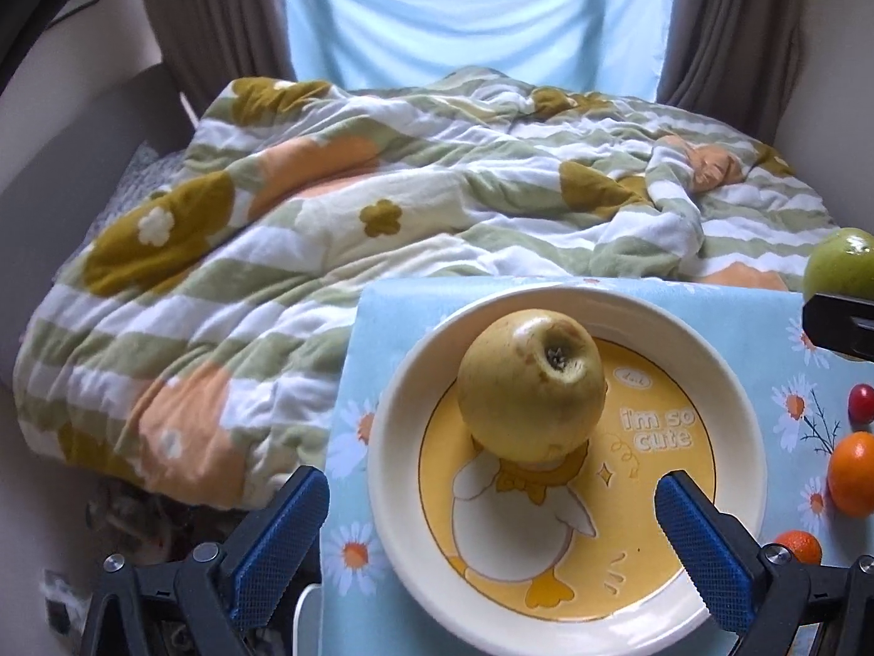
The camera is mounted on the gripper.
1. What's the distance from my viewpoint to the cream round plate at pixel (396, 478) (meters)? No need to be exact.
Around 0.17 m.
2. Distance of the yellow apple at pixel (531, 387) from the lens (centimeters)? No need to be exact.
Maybe 15 cm.
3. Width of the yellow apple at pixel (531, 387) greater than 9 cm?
No
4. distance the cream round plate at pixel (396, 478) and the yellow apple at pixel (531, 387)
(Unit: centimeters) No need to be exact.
Estimated: 8 cm.
